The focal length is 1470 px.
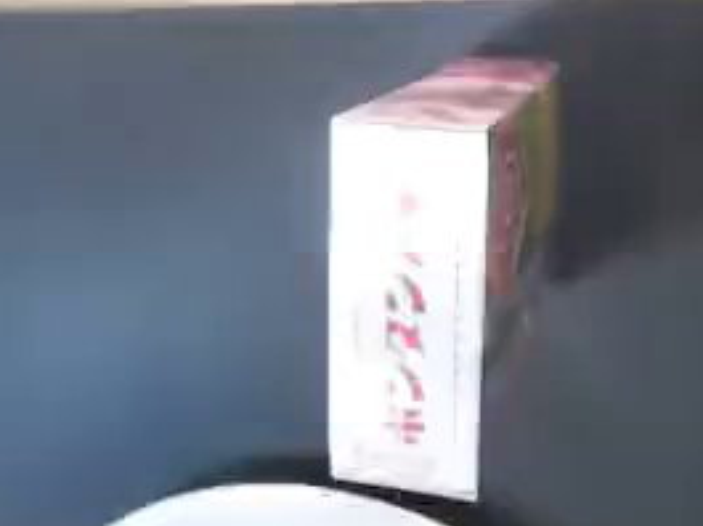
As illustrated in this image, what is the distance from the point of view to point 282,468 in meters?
0.292

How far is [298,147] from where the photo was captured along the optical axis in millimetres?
268

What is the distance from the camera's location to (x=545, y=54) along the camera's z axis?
0.244 m

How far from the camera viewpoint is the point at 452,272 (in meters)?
0.161
